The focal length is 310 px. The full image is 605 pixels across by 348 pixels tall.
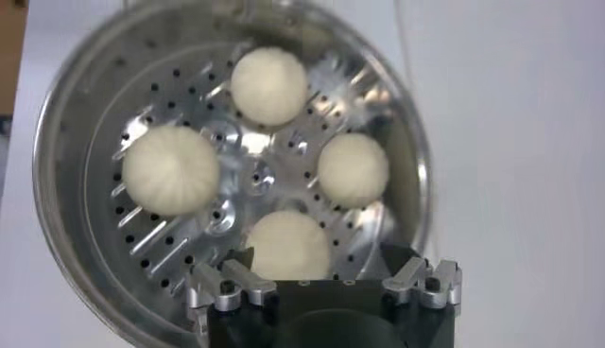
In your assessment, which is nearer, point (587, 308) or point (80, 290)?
point (80, 290)

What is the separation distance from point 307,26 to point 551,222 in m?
0.37

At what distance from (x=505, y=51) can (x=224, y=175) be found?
42.1 cm

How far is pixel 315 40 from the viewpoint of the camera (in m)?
0.30

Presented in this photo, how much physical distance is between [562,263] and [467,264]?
0.12 meters

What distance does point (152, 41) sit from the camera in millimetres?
263

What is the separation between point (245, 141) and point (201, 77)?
77mm

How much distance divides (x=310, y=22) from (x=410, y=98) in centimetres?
12.0

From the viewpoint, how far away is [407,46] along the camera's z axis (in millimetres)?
608

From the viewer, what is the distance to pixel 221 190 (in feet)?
0.94

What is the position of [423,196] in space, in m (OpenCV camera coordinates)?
(0.106, 0.015, 0.278)

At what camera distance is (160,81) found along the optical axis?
29.0cm

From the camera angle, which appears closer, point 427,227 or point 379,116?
point 427,227

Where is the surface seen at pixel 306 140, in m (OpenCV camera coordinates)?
(0.002, -0.040, 0.322)

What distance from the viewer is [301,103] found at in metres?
0.30

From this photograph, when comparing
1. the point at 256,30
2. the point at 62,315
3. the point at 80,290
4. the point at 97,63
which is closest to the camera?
the point at 80,290

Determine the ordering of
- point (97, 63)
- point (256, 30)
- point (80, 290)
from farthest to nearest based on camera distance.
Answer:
point (256, 30) > point (97, 63) > point (80, 290)

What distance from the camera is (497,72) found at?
438 mm

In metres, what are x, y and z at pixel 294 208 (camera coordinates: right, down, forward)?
(-0.010, 0.028, 0.302)

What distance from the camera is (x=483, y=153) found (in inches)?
17.95

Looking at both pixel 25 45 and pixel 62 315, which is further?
pixel 25 45

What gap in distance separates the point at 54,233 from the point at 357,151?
9.14 inches

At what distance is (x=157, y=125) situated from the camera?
0.921 ft
